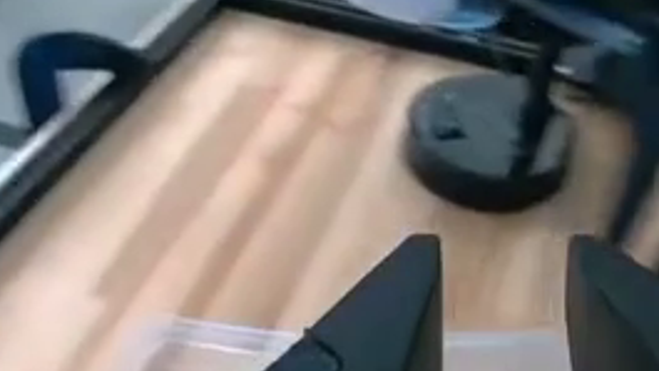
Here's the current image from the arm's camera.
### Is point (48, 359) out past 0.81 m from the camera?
nope

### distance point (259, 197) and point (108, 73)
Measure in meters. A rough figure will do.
Close to 0.17 m.

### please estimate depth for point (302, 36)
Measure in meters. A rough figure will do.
Roughly 0.71 m from the viewpoint.

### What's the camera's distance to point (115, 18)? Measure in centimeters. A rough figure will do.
Estimated at 236 cm.

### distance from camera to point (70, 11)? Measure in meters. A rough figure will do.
I'd estimate 2.39 m.

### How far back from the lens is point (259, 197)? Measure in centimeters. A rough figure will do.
Point (259, 197) sits about 56 cm away.

